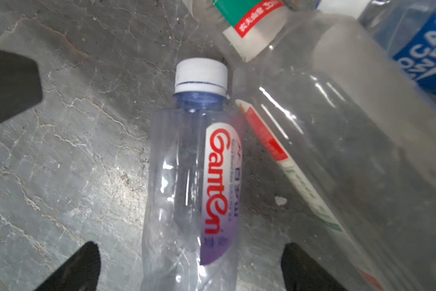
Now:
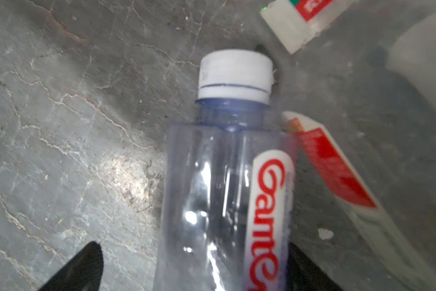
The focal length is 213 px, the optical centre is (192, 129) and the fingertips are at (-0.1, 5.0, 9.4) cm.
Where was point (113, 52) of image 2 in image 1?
[114, 64]
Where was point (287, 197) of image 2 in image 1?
[234, 157]
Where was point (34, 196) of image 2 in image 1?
[49, 182]
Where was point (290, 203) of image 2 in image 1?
[237, 162]
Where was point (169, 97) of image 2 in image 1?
[157, 98]
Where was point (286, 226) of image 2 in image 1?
[233, 178]
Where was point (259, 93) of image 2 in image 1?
[216, 87]
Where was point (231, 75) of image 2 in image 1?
[195, 75]
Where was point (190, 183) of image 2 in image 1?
[166, 150]
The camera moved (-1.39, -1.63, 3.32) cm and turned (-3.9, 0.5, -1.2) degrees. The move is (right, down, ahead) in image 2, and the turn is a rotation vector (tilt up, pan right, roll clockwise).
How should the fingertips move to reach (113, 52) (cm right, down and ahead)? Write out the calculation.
Same point in image 1: (114, 64)
Lens distortion: small
Corrected for the turn = (114, 64) rotated by (3.9, -0.5, 1.2) degrees = (112, 46)
Disparity in y = 46 - 52 = -6 px, too small to triangulate
Depth by eye ≈ 13.5 cm
Right of the camera ≈ -5.0 cm
Down from the camera ≈ -4.6 cm
Offset = (right, down, depth) - fingertips = (-5.0, -4.6, 13.5) - (-0.1, 5.0, 9.4) = (-4.9, -9.6, 4.1) cm
Would the fingertips close on that exact spot? no
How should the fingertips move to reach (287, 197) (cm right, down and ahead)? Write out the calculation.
Same point in image 1: (234, 157)
Lens distortion: small
Corrected for the turn = (234, 157) rotated by (3.9, -0.5, 1.2) degrees = (231, 143)
Disparity in x = 231 - 287 = -56 px
Pixels from centre = 231 - 192 = 39 px
Depth = (focal length * move right - pixels from centre * move ahead) / disparity = (213 * (-1.39) - 39 * 3.32) / (-56) = (-296.07 - 129.48) / (-56) = -425.55 / (-56) = 7.6 cm
Right of the camera = (x - centre x) * depth / focal length = (287 - 192) * 7.6 / 213 = 3.4 cm
Down from the camera = (y - centre y) * depth / focal length = (197 - 129) * 7.6 / 213 = 2.4 cm
Offset = (right, down, depth) - fingertips = (3.4, 2.4, 7.6) - (-0.1, 5.0, 9.4) = (3.5, -2.6, -1.8) cm
Would the fingertips close on that exact spot? no
